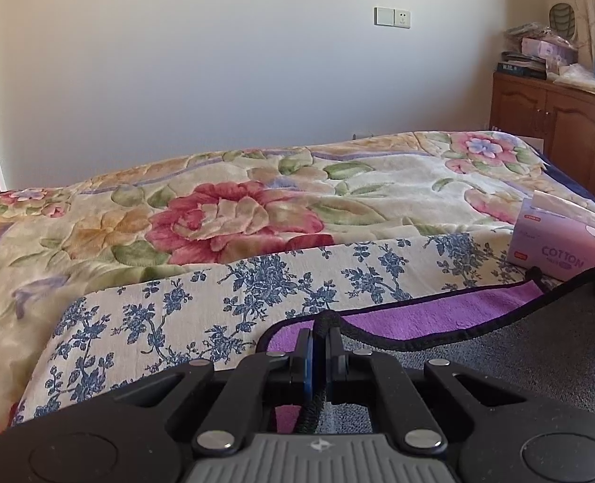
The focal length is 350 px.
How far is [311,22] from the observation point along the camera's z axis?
1254 millimetres

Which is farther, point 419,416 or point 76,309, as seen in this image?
point 76,309

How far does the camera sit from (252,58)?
1292 millimetres

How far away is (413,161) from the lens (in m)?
0.688

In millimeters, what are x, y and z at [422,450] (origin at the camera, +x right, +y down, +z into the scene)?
(22, 38, 53)

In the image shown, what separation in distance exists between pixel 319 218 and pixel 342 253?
15.0cm

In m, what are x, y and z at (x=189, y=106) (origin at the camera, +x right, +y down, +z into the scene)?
(-0.454, -0.563, 1.339)

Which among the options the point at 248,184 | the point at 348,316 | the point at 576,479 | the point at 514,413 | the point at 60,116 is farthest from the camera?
the point at 60,116

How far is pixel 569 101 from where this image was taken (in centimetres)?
101.8

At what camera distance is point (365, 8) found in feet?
4.086

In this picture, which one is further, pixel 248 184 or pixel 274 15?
pixel 274 15

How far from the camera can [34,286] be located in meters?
0.374

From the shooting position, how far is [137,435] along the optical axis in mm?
57

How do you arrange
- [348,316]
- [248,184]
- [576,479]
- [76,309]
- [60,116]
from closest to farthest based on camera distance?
[576,479], [348,316], [76,309], [248,184], [60,116]

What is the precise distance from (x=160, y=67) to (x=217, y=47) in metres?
0.249

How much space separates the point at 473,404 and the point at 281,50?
1.487m

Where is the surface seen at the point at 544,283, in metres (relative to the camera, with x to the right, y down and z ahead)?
(0.270, 0.044, 0.313)

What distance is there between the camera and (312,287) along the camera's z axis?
336 millimetres

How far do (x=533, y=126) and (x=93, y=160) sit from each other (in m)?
1.988

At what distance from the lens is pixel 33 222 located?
1.710ft

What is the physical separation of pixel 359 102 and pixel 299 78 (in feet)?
0.935

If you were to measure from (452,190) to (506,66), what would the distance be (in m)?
1.338

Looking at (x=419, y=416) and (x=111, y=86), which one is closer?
(x=419, y=416)
